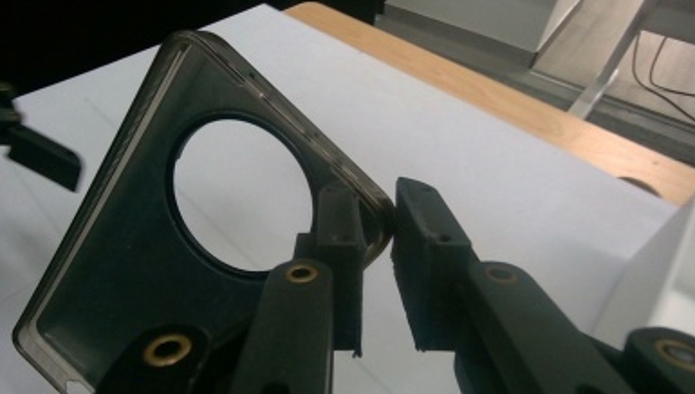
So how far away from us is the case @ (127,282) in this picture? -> About 145 mm from the camera.
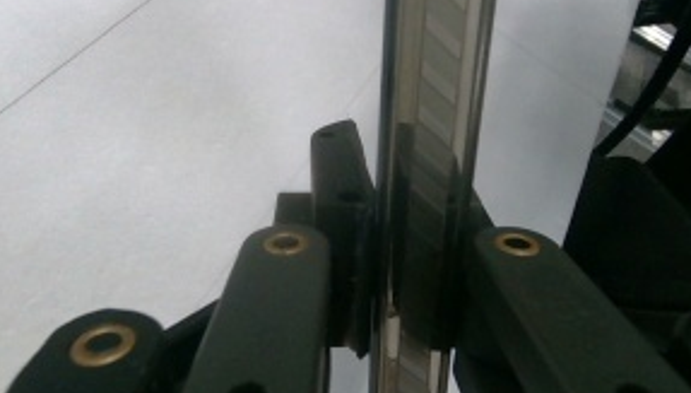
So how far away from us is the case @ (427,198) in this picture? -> About 83 mm from the camera.
